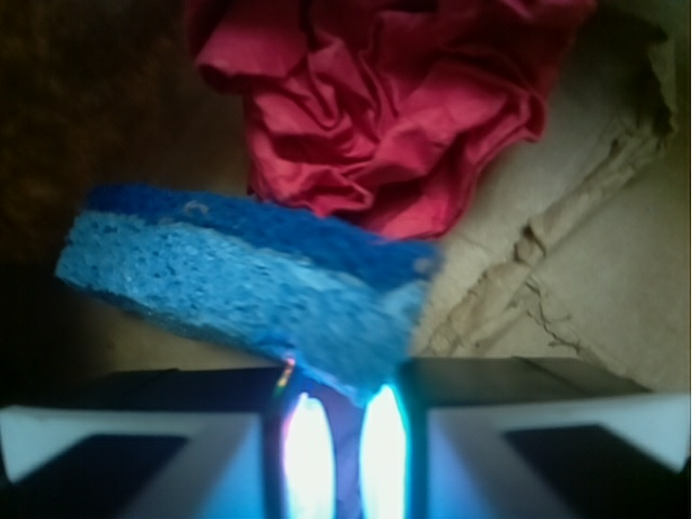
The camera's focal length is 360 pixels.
Prompt: Camera-to-point at 600,309 range in cm?
Response: 6.9 cm

Prompt: Report the depth value at the point at 674,170. I need it in cm.
Response: 6.9 cm

Prompt: So how far away from us is the point at 443,284 in this picture in cm?
Response: 7.3 cm

Prompt: So is the point at 573,128 further from the camera than 3.5 cm, would you say?
Response: yep

Prompt: Based on this photo, what's the distance between the point at 674,170 and the point at 573,128 in cm?
Response: 2.5 cm

Prompt: Depth estimate for the point at 656,177, please. I need it in cm.
Response: 7.0 cm

Prompt: How far off is the point at 507,277 from whoever took this picture in cm?
Response: 7.0 cm

